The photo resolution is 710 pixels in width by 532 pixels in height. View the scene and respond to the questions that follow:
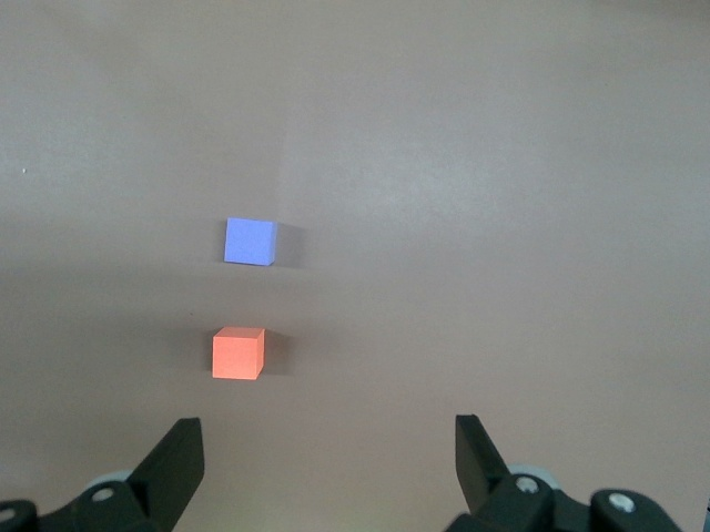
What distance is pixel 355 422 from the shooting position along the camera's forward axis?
2.250ft

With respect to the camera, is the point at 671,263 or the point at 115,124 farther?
the point at 671,263

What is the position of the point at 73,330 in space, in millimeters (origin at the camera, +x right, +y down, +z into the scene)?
(-437, 97, 655)

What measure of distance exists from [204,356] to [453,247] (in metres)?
0.419

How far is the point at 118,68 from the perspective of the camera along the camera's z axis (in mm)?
612

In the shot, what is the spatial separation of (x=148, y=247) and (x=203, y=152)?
16.6 cm

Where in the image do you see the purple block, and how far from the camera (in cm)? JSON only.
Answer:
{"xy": [250, 242], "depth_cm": 58.5}

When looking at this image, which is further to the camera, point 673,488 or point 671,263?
point 673,488

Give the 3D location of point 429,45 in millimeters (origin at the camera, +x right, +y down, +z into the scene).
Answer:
(105, -323, 621)

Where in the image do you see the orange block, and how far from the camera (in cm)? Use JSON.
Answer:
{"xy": [239, 353], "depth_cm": 60.3}

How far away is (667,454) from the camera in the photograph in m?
0.709

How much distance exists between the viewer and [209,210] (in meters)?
0.640

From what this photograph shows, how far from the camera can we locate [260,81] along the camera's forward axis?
620mm

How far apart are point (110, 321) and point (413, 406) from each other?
1.607ft

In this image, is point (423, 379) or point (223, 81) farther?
point (423, 379)

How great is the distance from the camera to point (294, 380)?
67.5 cm

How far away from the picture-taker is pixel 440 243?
656 millimetres

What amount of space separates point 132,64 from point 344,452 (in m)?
0.669

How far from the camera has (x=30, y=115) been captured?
61.6 centimetres
